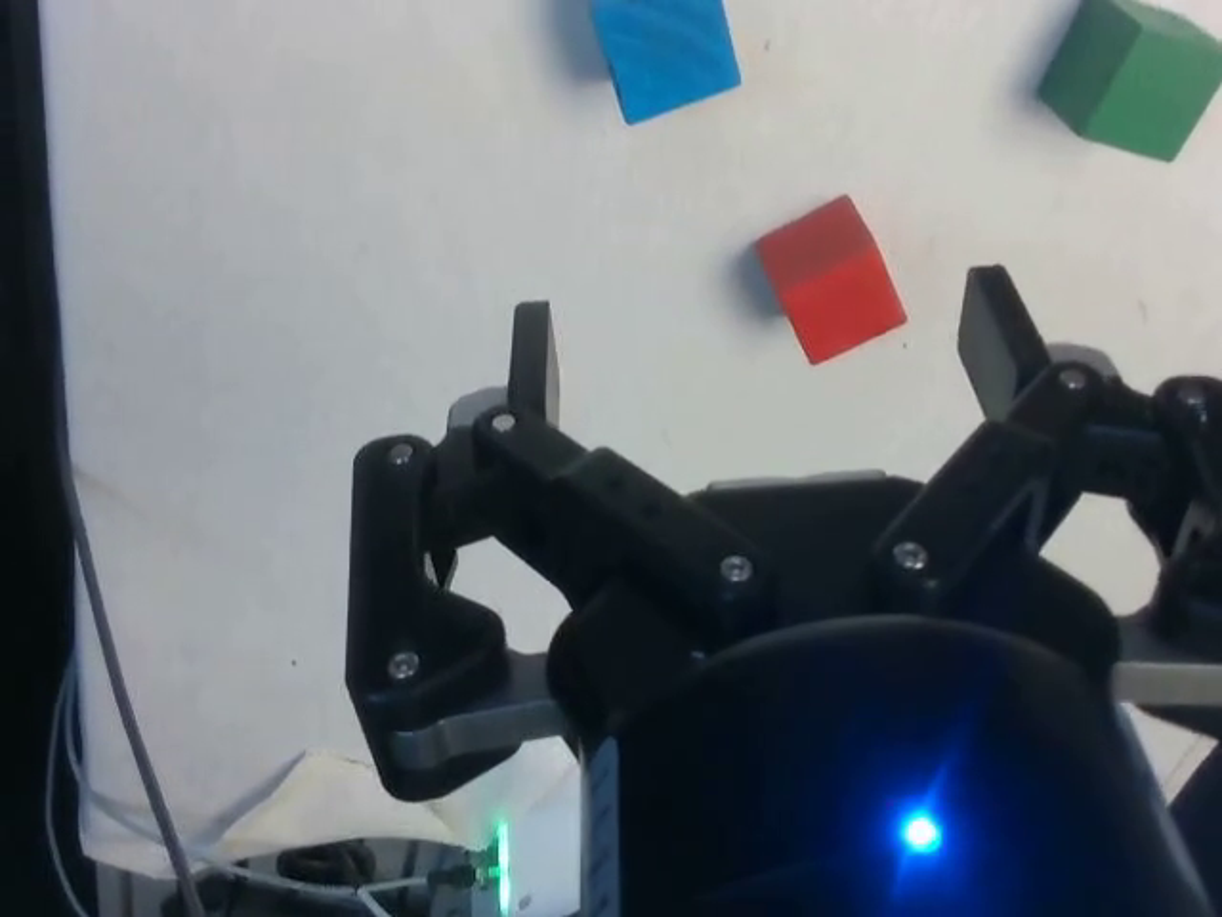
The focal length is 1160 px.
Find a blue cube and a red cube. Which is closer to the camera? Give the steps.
Blue cube: at (663, 50), depth ~ 45.1 cm
Red cube: at (831, 281), depth ~ 52.9 cm
Comparison: 45.1 < 52.9
Closer: blue cube
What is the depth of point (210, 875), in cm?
85.4
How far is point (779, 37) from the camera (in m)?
0.505
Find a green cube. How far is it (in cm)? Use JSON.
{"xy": [1131, 73], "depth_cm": 48.3}
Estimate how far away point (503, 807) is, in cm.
79.4
